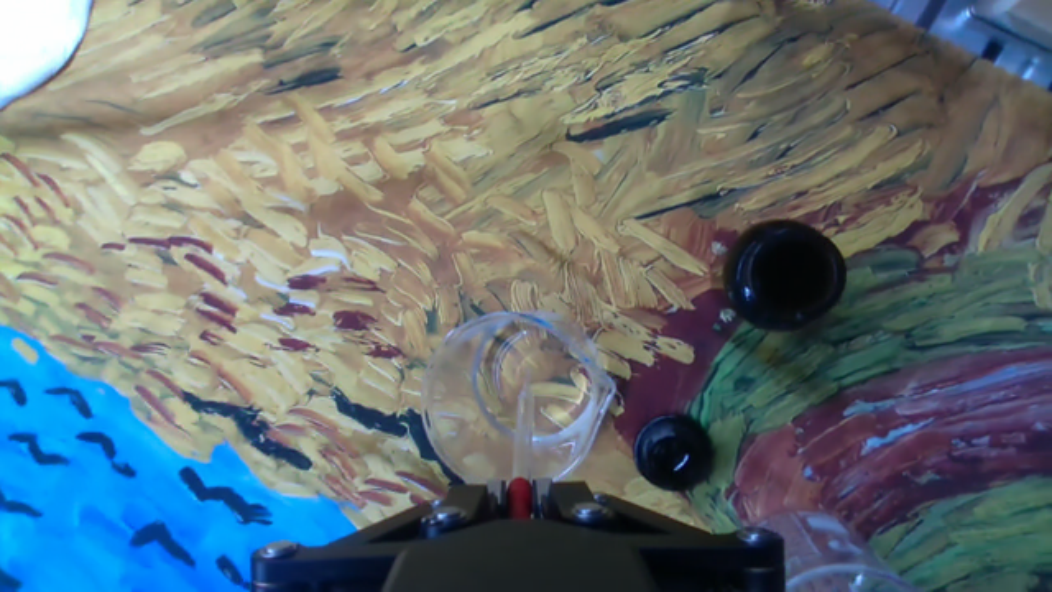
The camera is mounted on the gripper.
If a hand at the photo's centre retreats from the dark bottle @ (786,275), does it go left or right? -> left
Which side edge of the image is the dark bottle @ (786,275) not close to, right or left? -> left
